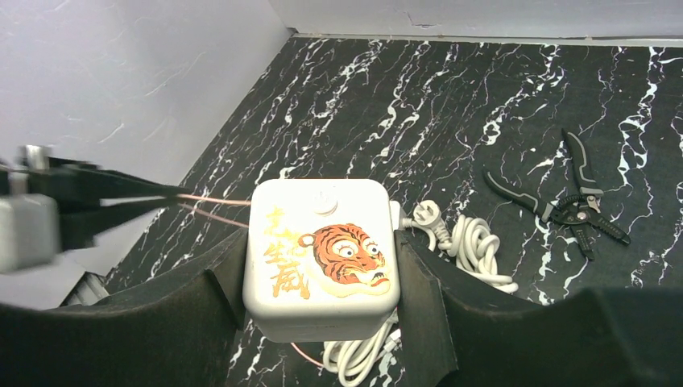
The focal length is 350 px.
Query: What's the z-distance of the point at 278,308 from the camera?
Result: 11.5 cm
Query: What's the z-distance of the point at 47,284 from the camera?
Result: 67.4 cm
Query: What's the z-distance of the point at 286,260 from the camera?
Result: 12.1 cm
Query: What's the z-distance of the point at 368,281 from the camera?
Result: 11.9 cm
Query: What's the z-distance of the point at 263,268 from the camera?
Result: 12.0 cm
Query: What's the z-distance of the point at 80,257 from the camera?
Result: 70.7 cm
